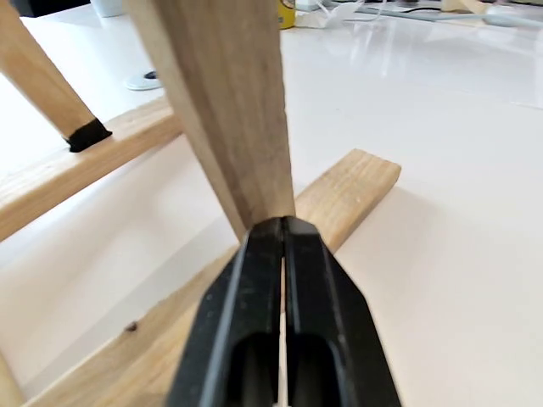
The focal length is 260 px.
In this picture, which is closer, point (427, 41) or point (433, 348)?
point (433, 348)

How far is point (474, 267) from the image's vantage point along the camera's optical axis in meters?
0.14

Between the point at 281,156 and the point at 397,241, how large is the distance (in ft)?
0.31

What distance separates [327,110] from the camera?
25.1cm

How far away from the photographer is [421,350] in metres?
0.11

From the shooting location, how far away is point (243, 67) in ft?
0.23

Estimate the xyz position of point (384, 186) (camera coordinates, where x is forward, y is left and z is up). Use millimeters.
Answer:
(157, -66, 18)

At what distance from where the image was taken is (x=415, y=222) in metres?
0.16

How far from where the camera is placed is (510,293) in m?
0.13

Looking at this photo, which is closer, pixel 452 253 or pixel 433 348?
pixel 433 348

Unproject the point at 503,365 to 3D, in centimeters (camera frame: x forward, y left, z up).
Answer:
(10.7, -9.5, -6.3)

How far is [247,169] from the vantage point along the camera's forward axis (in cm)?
8.4

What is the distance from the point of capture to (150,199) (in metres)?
0.18

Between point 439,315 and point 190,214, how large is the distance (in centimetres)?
14.8

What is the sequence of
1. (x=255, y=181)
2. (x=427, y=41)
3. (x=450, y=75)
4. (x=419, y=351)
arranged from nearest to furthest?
(x=255, y=181), (x=419, y=351), (x=450, y=75), (x=427, y=41)

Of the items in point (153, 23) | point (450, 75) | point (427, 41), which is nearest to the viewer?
point (153, 23)

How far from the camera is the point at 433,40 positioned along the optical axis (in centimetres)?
37.5

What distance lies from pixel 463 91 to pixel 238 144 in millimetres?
296

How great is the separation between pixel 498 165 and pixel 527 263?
84 mm

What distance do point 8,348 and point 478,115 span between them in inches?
14.44

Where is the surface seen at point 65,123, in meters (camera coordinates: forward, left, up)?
(0.176, 0.144, 0.063)

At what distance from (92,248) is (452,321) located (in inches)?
7.80
